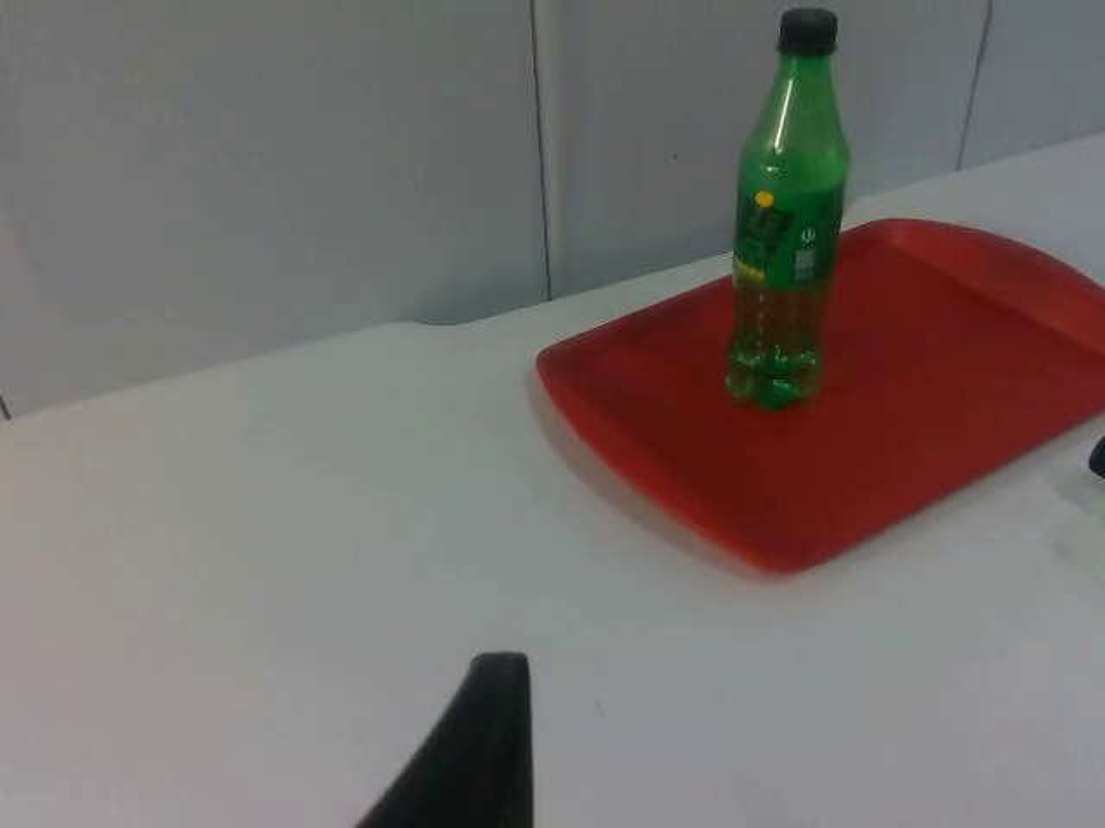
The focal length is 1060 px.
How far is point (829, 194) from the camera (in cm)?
59.2
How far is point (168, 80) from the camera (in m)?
0.64
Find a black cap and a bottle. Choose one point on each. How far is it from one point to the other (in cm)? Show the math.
Black cap: at (807, 33), depth ~ 55.3 cm
Bottle: at (796, 156), depth ~ 58.3 cm
Difference across the image ~ 5.5 cm
Depth difference = 58.3 - 55.3 = 3.0 cm
Distance = sqrt(difference across the image**2 + depth difference**2) = sqrt(5.5**2 + 3.0**2) = 6.3 cm
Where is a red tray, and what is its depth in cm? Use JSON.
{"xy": [964, 337], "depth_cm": 74.6}
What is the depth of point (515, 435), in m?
0.68
